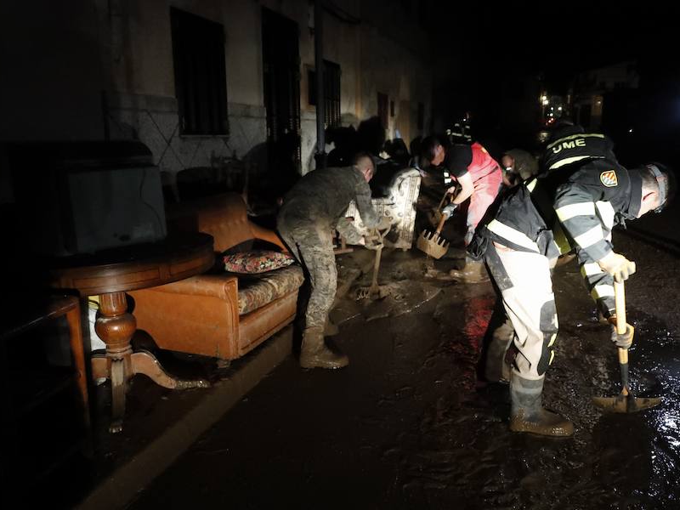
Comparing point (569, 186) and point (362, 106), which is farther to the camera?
point (362, 106)

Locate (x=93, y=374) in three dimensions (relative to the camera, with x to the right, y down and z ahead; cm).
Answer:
(-173, 84, 352)

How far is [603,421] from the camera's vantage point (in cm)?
348

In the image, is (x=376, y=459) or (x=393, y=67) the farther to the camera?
(x=393, y=67)

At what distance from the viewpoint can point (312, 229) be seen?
4256mm

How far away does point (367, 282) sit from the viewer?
20.8 ft

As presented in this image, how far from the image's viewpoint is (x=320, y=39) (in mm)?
8894

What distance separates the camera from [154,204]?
310 centimetres

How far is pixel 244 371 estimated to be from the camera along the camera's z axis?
3.87 meters

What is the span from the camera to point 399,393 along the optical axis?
3854 millimetres

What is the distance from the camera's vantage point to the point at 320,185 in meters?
4.51

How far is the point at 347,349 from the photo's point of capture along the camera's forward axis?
4.68 m

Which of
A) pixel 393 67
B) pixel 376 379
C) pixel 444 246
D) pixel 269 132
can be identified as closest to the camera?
pixel 376 379

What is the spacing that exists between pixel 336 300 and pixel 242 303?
2.00 m

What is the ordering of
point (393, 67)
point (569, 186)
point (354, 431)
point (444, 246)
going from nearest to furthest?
point (569, 186) → point (354, 431) → point (444, 246) → point (393, 67)

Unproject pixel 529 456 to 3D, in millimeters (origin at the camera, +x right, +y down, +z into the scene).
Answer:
(1168, 1242, 3092)

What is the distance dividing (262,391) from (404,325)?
1907 mm

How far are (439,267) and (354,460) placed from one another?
15.1ft

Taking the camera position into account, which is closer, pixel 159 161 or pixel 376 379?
pixel 376 379

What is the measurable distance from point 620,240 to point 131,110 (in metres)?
8.48

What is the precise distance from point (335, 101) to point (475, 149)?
6511mm

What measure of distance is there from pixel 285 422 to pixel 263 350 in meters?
0.84

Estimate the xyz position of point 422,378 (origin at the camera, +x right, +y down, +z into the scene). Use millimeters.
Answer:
(678, 1013, 4105)
